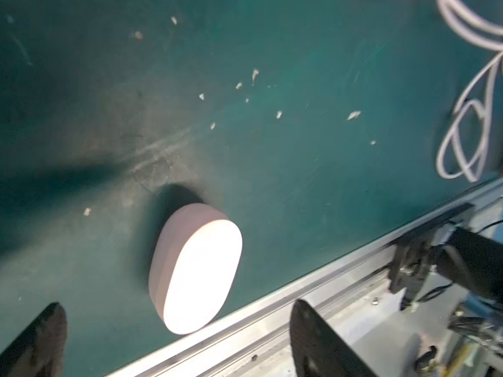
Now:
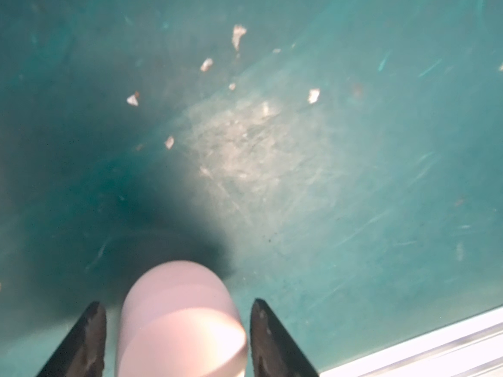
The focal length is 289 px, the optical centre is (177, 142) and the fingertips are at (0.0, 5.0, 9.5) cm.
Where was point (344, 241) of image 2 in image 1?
[277, 205]
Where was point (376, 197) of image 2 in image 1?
[294, 180]
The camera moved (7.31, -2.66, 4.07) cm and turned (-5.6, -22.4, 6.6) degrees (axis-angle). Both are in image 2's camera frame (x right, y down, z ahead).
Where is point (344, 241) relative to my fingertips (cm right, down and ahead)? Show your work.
In image 1: (277, 205)
Lens distortion: small
Corrected for the turn = (277, 205) rotated by (5.6, 22.4, -6.6) degrees = (436, 166)
Shift in x = 436 − 344 = 92 px
Pixels from centre = 436 − 177 = 259 px
Depth = (focal length × move right − pixels from centre × move ahead) ÷ shift = (289 × 7.31 − 259 × 4.07) ÷ 92 = (2112.59 − 1054.13) ÷ 92 = 1058.46 ÷ 92 = 11.5 cm
Right of the camera ≈ 6.7 cm
Down from the camera ≈ 3.7 cm
From the fingertips = (right, down, depth) − fingertips = (6.7, 3.7, 11.5) − (0.0, 5.0, 9.5) = (6.7, -1.3, 2.0) cm
Between the fingers? no
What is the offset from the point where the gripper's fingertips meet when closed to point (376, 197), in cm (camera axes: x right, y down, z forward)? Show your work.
In image 1: (294, 180)
Lens distortion: small
Corrected for the turn = (294, 180) rotated by (5.6, 22.4, -6.6) degrees = (462, 133)
Shift in x = 462 − 376 = 86 px
Pixels from centre = 462 − 177 = 285 px
Depth = (focal length × move right − pixels from centre × move ahead) ÷ shift = (289 × 7.31 − 285 × 4.07) ÷ 86 = (2112.59 − 1159.95) ÷ 86 = 952.64 ÷ 86 = 11.1 cm
Right of the camera = (x − centre x) × depth ÷ focal length = (376 − 177) × 11.1 ÷ 289 = 7.6 cm
Down from the camera = (y − centre y) × depth ÷ focal length = (197 − 142) × 11.1 ÷ 289 = 2.1 cm
From the fingertips = (right, down, depth) − fingertips = (7.6, 2.1, 11.1) − (0.0, 5.0, 9.5) = (7.6, -2.9, 1.6) cm
Between the fingers? no
